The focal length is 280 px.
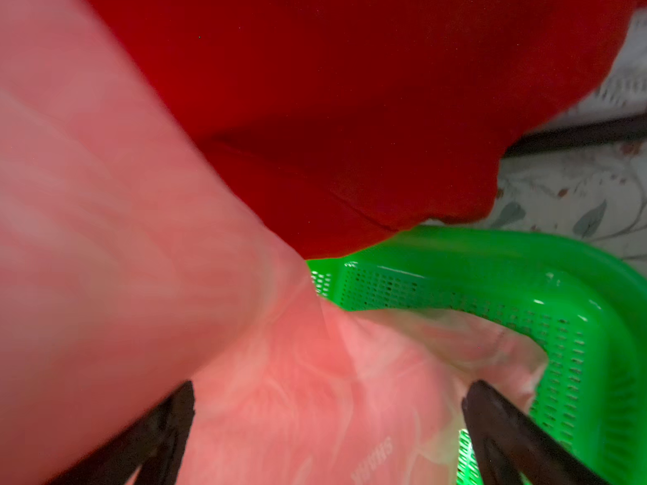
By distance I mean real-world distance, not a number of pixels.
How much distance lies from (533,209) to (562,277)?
8.5 centimetres

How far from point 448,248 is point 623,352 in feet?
0.393

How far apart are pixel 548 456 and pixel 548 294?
20.5 cm

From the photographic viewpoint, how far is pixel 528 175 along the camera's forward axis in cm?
25.6

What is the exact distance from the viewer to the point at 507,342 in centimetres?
24.3

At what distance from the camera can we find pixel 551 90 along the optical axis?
19.1cm

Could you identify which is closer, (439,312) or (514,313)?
(514,313)

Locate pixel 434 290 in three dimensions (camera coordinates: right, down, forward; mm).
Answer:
(124, 50, 310)

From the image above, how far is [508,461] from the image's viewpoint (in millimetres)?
82

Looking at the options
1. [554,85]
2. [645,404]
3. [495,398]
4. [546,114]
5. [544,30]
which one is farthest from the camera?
[546,114]

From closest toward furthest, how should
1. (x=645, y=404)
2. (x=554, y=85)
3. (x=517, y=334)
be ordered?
(x=645, y=404)
(x=554, y=85)
(x=517, y=334)

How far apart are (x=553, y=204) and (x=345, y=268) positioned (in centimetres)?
25.8

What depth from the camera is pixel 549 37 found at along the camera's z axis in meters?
0.163

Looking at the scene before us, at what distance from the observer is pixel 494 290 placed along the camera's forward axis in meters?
0.261

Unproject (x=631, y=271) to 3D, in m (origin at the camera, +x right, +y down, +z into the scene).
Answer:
(0.156, 0.014, 0.137)

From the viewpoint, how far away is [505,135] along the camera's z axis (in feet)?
0.687

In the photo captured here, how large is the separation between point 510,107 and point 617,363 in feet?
0.576

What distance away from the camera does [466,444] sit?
0.837 feet

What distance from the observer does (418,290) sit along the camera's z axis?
325mm

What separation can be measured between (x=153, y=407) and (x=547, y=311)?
11.06 inches

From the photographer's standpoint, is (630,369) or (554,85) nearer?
(630,369)

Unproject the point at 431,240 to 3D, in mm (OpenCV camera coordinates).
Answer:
(91, -2, 232)

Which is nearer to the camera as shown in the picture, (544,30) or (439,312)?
(544,30)
